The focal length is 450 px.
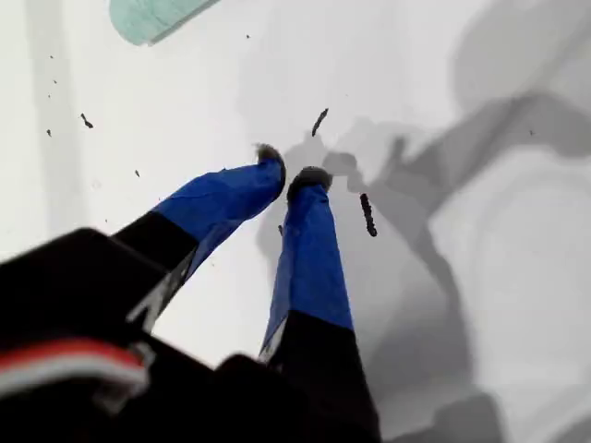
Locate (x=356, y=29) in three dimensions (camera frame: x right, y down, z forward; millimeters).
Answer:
(24, -70, 167)

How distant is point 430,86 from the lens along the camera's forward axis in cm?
15.8

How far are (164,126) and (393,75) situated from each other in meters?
0.113

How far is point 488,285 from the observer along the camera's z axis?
16.1 cm

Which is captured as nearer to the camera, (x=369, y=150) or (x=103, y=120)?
(x=369, y=150)

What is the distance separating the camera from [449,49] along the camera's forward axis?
6.04 inches

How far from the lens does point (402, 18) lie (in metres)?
0.159

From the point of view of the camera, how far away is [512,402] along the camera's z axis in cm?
16.5

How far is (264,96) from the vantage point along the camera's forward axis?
0.190 m

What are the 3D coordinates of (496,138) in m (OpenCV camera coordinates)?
(0.068, -0.028, 0.152)

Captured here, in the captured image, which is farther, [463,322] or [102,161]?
[102,161]

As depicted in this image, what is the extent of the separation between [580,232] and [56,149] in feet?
0.842

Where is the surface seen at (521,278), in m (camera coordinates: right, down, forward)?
(0.078, 0.019, 0.156)

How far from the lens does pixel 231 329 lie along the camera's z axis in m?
0.222

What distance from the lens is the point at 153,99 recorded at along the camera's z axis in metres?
0.219

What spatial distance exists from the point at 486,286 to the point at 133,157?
0.575 feet

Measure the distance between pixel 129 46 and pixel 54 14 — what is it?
0.058 metres

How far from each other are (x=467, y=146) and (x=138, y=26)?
14.9 centimetres

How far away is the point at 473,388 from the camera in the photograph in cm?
17.1

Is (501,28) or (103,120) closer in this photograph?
(501,28)

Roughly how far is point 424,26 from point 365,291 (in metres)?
0.101
